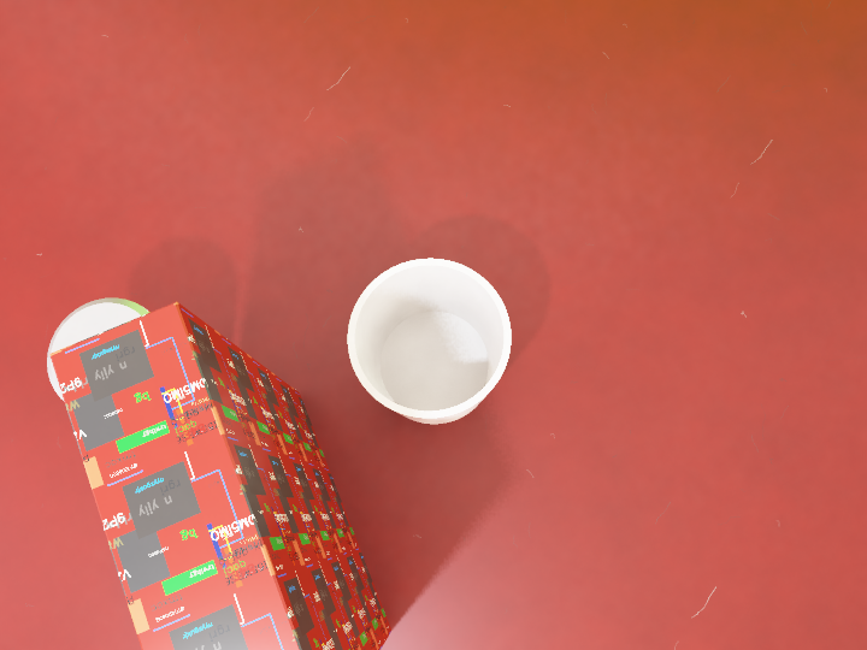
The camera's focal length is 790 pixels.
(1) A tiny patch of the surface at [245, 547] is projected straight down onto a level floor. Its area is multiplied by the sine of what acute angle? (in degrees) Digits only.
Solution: 90
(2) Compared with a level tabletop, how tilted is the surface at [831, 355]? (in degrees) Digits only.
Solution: 0
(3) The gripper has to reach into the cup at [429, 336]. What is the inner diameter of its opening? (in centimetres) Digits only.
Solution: 8.7
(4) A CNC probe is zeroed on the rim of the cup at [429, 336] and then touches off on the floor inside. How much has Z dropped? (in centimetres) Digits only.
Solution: 8.7
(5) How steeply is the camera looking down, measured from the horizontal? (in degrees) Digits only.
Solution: 76
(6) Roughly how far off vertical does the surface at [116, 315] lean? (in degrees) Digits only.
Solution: 90
